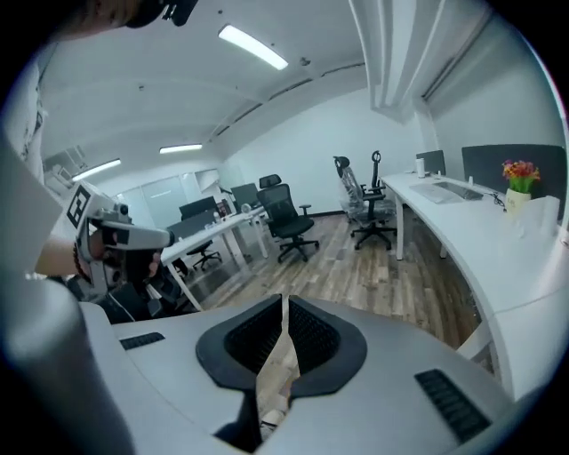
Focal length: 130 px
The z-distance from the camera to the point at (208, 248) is 3.6 m.
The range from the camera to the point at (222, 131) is 3.8 m.
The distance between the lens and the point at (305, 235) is 2.5 m.
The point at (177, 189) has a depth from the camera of 3.2 m.
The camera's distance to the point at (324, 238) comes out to 2.2 m.
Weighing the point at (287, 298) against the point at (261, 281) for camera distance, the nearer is the point at (287, 298).
